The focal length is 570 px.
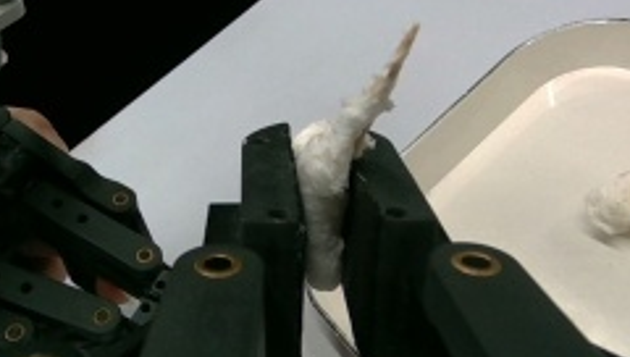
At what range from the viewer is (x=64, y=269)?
18.0 centimetres

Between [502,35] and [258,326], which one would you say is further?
[502,35]

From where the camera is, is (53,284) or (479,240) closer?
(53,284)

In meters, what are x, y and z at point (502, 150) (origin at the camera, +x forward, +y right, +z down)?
(0.220, 0.069, -0.011)

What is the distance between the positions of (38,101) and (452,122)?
101.5cm

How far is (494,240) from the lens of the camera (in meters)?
0.193

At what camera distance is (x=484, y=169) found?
219 mm

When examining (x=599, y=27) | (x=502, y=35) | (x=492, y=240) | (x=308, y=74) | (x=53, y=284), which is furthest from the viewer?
(x=308, y=74)

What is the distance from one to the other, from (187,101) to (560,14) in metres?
0.265

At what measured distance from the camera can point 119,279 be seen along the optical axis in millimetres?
163

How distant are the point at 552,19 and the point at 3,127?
0.232m

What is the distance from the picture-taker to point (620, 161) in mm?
189

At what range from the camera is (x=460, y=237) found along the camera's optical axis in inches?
7.94

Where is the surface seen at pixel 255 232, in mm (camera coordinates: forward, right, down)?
(78, -8, 7)

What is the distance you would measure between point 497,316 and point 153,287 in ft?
0.373

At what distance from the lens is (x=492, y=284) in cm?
7.0

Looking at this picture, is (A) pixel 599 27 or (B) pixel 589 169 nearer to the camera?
(B) pixel 589 169

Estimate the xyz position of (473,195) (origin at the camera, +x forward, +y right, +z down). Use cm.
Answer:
(21.2, 5.6, 0.6)

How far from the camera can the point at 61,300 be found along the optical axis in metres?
0.147

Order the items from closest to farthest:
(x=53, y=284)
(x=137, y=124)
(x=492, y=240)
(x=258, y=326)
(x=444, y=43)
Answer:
(x=258, y=326), (x=53, y=284), (x=492, y=240), (x=444, y=43), (x=137, y=124)

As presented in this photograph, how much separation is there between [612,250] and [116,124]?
399 mm

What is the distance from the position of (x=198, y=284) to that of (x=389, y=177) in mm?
37

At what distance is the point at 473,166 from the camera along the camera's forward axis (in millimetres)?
222
